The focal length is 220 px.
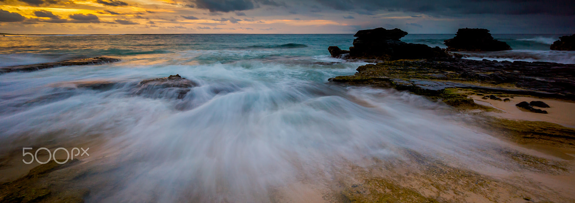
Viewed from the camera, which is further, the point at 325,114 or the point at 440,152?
the point at 325,114

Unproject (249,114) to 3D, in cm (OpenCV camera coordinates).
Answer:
(-80, 28, 465)

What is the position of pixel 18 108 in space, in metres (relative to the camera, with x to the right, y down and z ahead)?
(-5.67, 0.14, 4.61)

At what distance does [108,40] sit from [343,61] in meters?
51.1

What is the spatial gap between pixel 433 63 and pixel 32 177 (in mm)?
9953

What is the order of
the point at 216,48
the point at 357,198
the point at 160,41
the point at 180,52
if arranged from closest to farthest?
the point at 357,198
the point at 180,52
the point at 216,48
the point at 160,41

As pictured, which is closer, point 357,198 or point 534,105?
point 357,198

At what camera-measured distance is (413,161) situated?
252 centimetres

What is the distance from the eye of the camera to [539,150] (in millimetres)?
2590

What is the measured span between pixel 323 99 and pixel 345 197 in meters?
3.34

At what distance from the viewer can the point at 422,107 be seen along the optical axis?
446 centimetres

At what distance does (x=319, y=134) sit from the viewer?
3484 millimetres

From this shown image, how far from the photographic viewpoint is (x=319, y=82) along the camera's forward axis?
25.6 ft

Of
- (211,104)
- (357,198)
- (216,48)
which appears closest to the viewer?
(357,198)

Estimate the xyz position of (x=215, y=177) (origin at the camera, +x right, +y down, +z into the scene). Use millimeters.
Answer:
(-808, 854, 2457)

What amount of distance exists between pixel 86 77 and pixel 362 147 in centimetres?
945

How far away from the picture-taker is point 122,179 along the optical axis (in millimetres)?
2375

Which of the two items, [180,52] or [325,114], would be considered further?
[180,52]

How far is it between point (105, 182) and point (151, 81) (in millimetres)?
4904

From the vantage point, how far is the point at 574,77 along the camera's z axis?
564cm

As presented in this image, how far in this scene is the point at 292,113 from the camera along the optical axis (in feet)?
14.3

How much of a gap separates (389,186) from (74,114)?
5671mm

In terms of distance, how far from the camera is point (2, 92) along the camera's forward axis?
5414 mm
